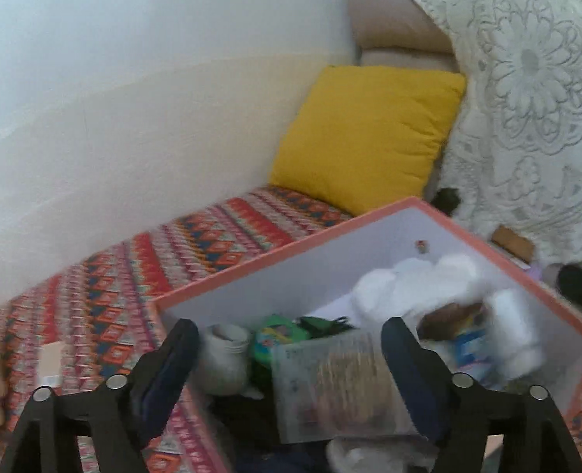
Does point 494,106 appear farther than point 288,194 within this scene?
No

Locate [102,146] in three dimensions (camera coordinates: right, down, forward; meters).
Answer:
(-0.343, -0.166, 0.432)

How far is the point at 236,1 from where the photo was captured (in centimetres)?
43.7

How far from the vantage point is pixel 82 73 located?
1.137 ft

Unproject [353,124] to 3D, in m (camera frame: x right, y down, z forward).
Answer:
(0.119, -0.215, 0.521)

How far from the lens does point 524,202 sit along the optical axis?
37.8 cm

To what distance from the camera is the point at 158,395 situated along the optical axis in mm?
62

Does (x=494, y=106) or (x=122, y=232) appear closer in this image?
(x=494, y=106)

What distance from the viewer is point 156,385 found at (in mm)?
63

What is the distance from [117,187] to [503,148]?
2.305 feet

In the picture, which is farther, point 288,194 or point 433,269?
point 288,194

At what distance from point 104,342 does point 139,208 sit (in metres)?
0.296

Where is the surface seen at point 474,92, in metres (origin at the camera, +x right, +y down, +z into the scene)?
(0.321, -0.256, 0.391)

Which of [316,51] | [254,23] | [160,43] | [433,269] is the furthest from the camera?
[316,51]

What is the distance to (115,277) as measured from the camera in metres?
0.413

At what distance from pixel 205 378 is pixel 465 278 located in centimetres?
28.7

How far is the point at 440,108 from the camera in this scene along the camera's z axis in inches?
17.00

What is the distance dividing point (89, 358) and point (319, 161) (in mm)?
519

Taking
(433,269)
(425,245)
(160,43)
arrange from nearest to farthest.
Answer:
(433,269) < (425,245) < (160,43)

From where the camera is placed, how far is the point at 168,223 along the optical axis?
21.36 inches

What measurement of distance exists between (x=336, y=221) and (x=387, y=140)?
174mm

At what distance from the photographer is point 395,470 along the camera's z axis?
0.143 m

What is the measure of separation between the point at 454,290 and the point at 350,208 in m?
0.284
